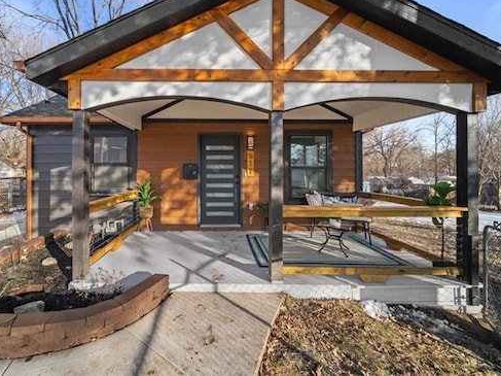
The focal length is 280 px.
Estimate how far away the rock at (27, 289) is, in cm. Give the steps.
Endpoints: (11, 291), (44, 286)
Actual size ≈ 39.2 cm
Apparent size = √((44 − 11)² + (291 − 286)²) = 33 px
Distance from the camera = focal length × actual size / apparent size = 280 × 39.2 / 33 = 332.6 cm
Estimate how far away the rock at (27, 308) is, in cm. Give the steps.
Endpoints: (13, 309), (45, 306)
Actual size ≈ 31.3 cm
Apparent size = √((45 − 13)² + (309 − 306)²) = 32 px
Distance from the camera = focal length × actual size / apparent size = 280 × 31.3 / 32 = 273.9 cm
